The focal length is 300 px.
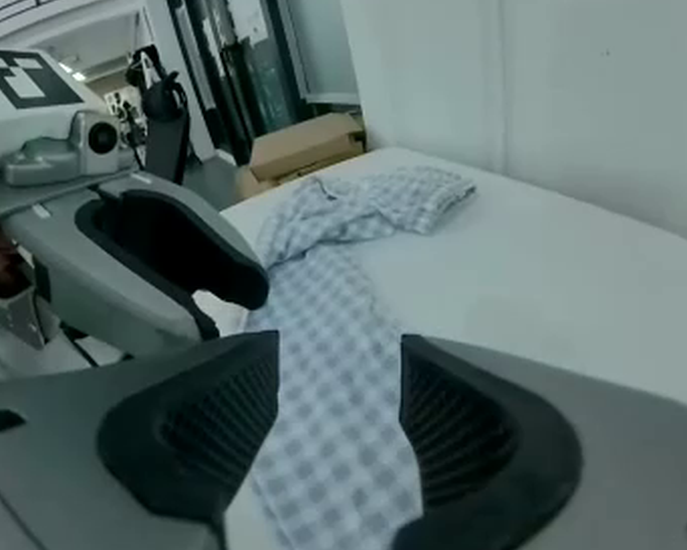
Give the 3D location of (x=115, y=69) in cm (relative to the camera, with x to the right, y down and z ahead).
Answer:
(-353.6, -287.4, 323.3)

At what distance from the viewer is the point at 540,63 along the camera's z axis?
1.129ft

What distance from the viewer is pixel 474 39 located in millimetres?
397

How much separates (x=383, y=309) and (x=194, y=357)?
25.1 cm

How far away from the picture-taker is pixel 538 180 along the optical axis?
0.472 metres

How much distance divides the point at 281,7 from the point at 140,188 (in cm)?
161.8

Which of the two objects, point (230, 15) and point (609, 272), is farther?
point (230, 15)

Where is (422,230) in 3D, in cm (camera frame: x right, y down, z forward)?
(10.5, -5.6, 39.5)

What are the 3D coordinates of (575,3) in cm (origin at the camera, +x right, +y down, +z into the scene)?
(33.2, -35.0, 24.6)

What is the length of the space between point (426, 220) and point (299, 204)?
19.0 cm

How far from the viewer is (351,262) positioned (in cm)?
37.6

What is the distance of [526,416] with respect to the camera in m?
0.057

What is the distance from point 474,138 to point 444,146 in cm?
8.0

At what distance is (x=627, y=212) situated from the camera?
1.209 ft

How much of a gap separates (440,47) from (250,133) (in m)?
2.167

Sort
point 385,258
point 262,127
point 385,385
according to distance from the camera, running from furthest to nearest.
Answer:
1. point 262,127
2. point 385,258
3. point 385,385

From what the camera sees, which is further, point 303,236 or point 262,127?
point 262,127

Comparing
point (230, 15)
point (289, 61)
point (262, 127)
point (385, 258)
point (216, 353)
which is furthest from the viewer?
point (262, 127)

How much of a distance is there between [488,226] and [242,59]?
7.322 ft

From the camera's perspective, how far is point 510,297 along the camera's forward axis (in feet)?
0.963

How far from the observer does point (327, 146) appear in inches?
26.54

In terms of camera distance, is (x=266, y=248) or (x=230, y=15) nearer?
(x=266, y=248)

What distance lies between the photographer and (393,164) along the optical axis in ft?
1.992
